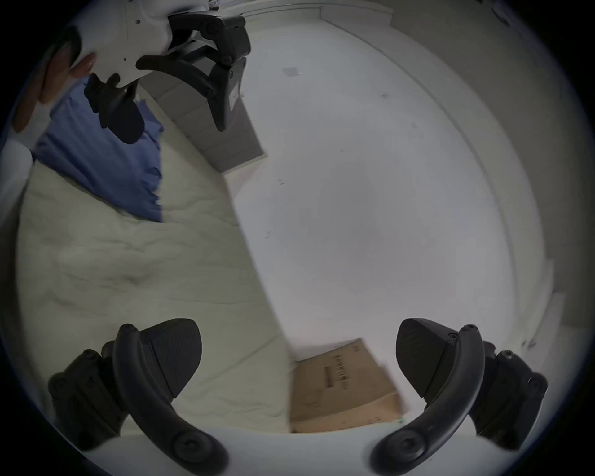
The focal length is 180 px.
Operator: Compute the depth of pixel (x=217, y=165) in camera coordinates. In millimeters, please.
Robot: 1086
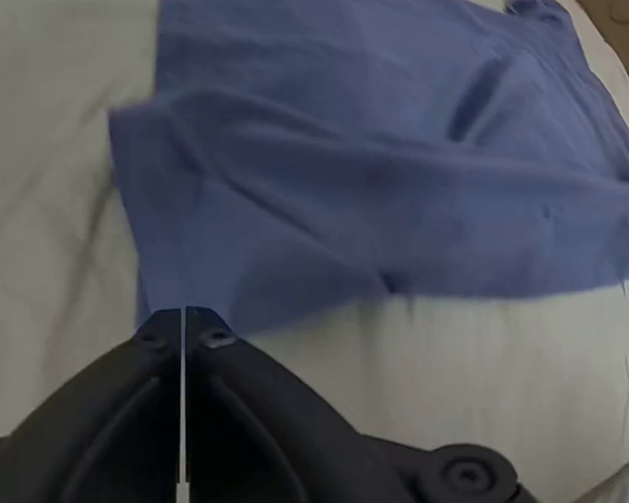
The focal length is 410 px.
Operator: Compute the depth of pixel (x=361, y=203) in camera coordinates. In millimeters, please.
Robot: 240
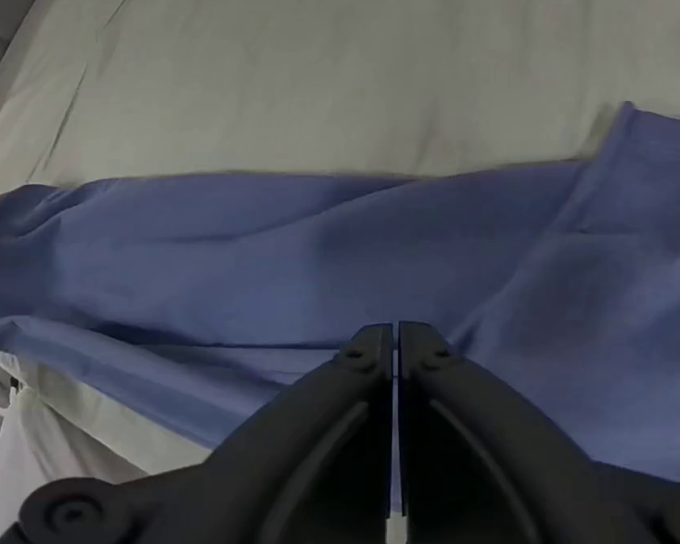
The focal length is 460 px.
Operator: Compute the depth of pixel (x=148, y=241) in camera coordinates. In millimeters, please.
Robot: 277
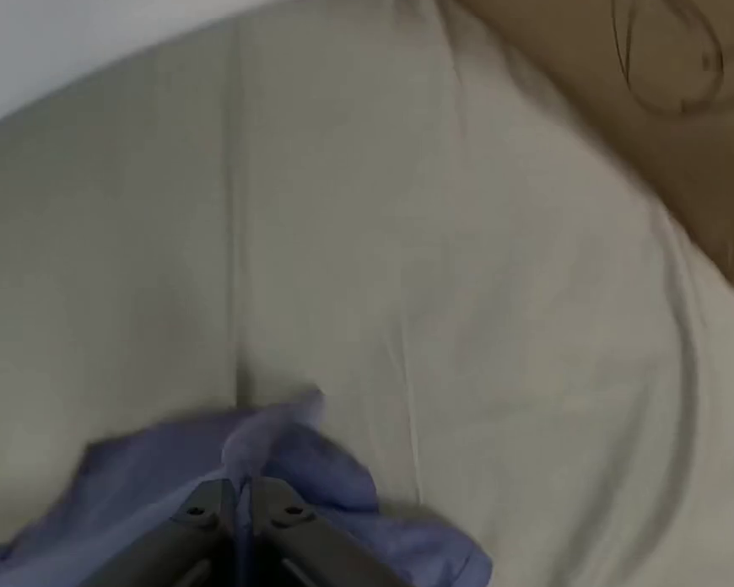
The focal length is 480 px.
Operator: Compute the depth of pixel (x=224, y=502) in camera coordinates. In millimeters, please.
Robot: 92
